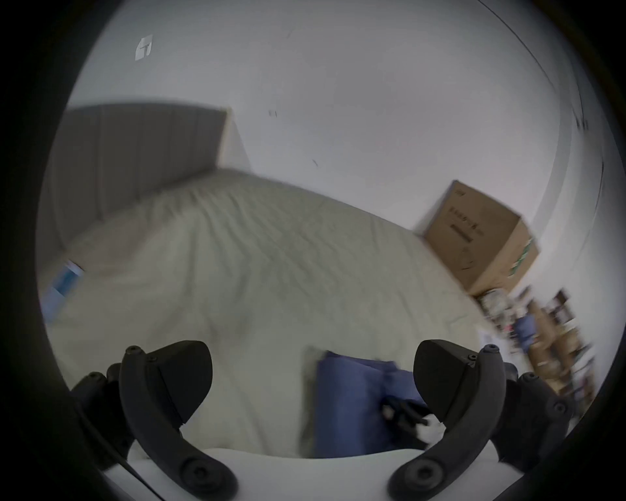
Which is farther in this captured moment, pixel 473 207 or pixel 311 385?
pixel 473 207

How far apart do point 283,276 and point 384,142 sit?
0.975 metres

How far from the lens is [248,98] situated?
77.7 cm

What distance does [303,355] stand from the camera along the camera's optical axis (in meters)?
0.263

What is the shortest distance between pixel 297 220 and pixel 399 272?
40.4cm

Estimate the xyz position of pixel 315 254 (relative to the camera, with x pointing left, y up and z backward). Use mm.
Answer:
(-6, -9, -509)

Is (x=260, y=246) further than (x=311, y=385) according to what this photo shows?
Yes

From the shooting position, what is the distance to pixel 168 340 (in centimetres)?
19.0

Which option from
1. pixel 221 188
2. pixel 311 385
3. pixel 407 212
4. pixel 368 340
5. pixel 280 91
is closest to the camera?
pixel 311 385

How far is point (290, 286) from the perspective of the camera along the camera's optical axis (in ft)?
1.239

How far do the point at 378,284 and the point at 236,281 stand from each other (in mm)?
371

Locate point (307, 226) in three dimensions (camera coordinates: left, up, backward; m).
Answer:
(0.019, 0.087, -0.638)

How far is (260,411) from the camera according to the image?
171 mm

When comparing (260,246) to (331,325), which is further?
(260,246)

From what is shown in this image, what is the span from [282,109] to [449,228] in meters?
1.228

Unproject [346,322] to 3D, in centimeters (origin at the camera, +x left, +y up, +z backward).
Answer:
(-6.7, -14.4, -35.0)

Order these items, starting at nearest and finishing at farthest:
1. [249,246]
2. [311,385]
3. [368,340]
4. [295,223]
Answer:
[311,385] → [368,340] → [249,246] → [295,223]

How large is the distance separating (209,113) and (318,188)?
742mm

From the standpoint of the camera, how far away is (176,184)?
587 mm

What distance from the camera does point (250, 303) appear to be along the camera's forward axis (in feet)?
1.010

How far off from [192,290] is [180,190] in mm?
490

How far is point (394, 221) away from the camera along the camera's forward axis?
1.170 meters

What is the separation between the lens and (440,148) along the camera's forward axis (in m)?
0.868
